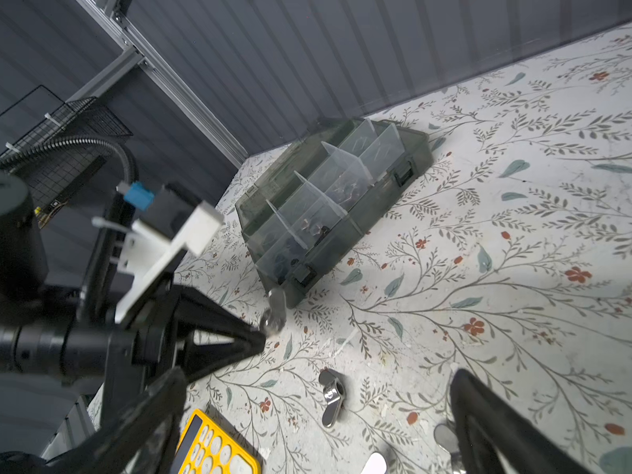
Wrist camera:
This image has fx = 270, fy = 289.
The point at (x=160, y=303) appears at a camera distance of 19.7 cm.
The organiser box @ (x=362, y=218) appears at a camera distance of 36.4 cm.
The point at (x=480, y=351) appears at a camera distance of 23.2 cm.
The point at (x=381, y=86) appears at a camera distance of 54.7 cm.
The point at (x=335, y=218) appears at a camera distance of 42.2 cm.
The point at (x=366, y=151) appears at a camera distance of 39.4 cm.
In this image, the depth of the point at (x=327, y=299) is roughly 36.1 cm.
